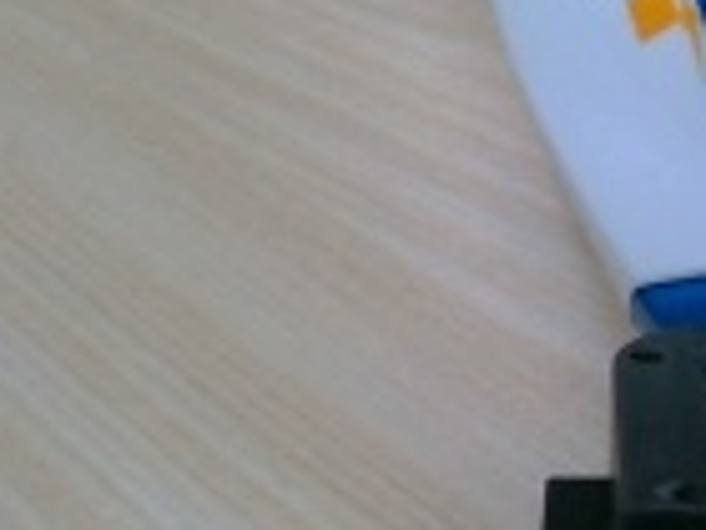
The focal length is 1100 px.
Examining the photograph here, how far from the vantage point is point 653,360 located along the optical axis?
94mm

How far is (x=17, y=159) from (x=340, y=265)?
6.4 cm

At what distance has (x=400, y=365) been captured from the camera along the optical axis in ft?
0.489

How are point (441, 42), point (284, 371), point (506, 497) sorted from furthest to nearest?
point (441, 42) → point (284, 371) → point (506, 497)

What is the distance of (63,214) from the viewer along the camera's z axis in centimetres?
18.5

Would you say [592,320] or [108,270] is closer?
[592,320]

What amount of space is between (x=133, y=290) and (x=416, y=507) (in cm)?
5.8

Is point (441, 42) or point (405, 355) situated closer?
point (405, 355)

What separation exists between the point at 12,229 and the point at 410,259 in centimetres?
6.7

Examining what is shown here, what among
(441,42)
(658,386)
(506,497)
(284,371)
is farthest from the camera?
(441,42)

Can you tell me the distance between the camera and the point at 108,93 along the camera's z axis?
7.70 inches

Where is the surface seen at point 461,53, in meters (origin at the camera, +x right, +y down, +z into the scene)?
(0.017, -0.033, 0.173)

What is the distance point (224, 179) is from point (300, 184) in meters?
0.013

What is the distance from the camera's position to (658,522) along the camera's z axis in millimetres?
71

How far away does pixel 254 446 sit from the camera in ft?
0.496

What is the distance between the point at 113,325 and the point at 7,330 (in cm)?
1.8

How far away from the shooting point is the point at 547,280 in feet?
0.483

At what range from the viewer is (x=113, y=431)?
0.161m

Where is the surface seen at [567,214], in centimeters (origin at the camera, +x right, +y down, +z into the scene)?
(3.0, -0.7, 15.1)

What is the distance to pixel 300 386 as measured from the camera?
153mm

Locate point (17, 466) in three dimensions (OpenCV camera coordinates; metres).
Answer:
(-0.045, 0.028, 0.163)
